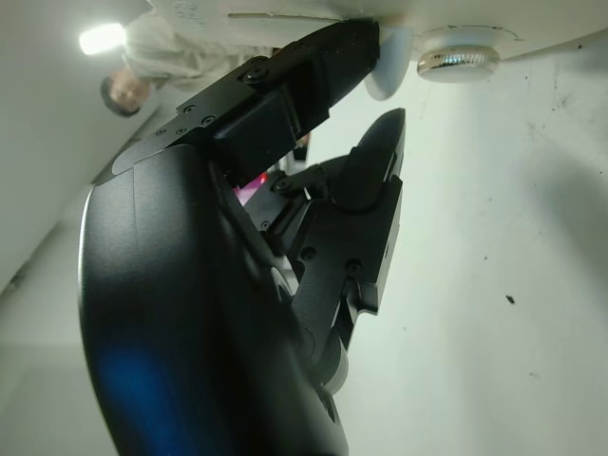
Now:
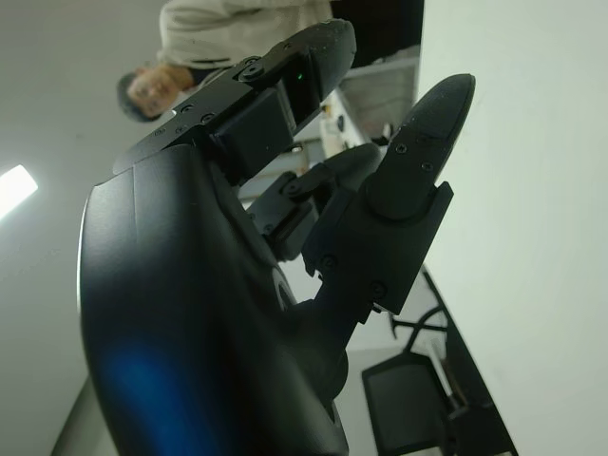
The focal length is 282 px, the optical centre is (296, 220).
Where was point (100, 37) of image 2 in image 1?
out of view
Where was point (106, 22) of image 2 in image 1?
out of view
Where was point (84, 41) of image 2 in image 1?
out of view
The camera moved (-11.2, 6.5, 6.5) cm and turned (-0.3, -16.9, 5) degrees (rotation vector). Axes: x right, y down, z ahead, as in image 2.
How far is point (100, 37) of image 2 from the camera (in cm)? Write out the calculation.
Match in image 1: out of view, so can't triangulate
Depth by eye ≈ 250.2 cm
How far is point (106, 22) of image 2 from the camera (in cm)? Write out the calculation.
Match in image 1: out of view, so can't triangulate
Depth by eye ≈ 246.7 cm
